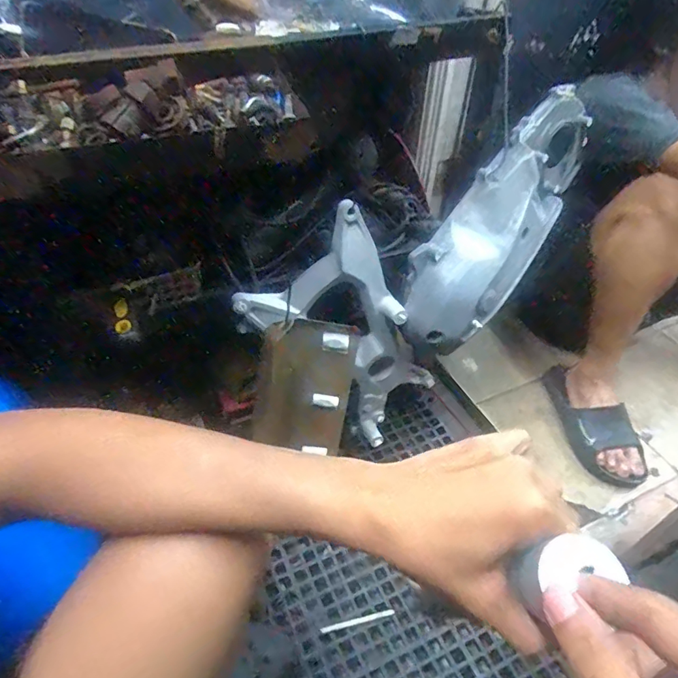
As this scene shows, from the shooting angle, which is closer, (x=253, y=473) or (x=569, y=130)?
(x=253, y=473)

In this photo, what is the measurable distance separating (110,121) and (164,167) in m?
0.07

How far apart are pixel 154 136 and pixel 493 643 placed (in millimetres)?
828

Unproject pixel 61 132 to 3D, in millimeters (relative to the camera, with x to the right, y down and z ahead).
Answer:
(-228, -169, 387)

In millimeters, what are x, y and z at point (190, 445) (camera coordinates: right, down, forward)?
(-90, 64, 286)

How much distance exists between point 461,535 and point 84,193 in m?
0.42

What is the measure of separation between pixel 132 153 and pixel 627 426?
975 millimetres

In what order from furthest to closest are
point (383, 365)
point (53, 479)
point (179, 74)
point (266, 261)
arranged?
point (383, 365)
point (266, 261)
point (179, 74)
point (53, 479)

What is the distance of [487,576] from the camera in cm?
25.5

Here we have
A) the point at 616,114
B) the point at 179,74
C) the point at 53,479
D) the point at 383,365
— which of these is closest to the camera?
the point at 53,479

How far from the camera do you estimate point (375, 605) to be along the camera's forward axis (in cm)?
77.4

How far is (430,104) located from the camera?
898 mm

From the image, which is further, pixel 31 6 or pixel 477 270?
pixel 477 270

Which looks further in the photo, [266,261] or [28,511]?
[266,261]

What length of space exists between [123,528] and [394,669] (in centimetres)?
61.4

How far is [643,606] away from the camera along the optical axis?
0.21 metres

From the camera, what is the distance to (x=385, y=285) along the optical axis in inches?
28.56

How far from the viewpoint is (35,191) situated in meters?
0.41

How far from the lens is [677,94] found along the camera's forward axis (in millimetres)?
1160

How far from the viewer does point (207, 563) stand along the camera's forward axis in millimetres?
290

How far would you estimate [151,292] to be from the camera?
618 mm

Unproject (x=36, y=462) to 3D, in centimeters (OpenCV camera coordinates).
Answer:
(-17.5, 7.2, 27.1)

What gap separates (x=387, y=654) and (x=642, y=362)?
88.8 cm
